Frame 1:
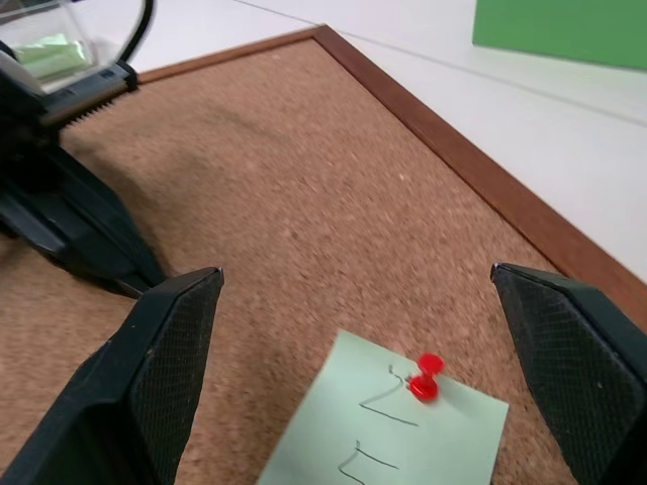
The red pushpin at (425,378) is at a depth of 10.7 centimetres.
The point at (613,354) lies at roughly 6.2 centimetres from the camera.
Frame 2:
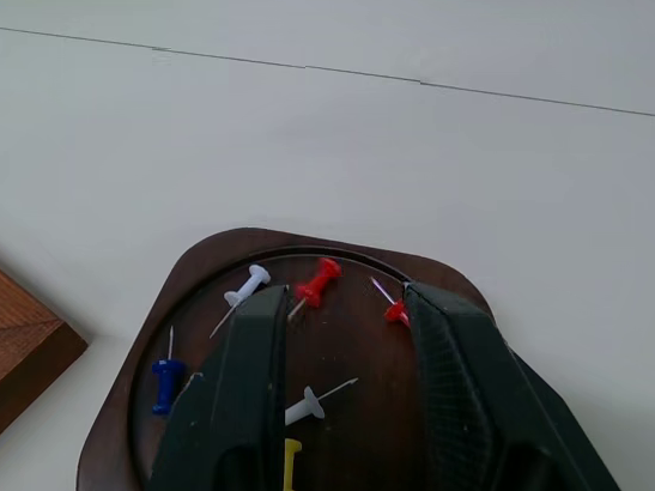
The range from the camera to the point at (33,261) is 14.8 centimetres.
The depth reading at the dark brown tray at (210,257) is 14.1 centimetres.
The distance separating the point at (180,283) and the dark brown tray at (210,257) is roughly 1.2 centimetres.
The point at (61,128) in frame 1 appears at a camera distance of 15.5 centimetres.
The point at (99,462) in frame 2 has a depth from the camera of 10.3 centimetres.
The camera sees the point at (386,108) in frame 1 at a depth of 21.8 centimetres.
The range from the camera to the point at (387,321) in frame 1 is 12.7 centimetres.
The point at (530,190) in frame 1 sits 15.6 centimetres from the camera.
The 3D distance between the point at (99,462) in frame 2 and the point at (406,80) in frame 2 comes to 19.3 centimetres.
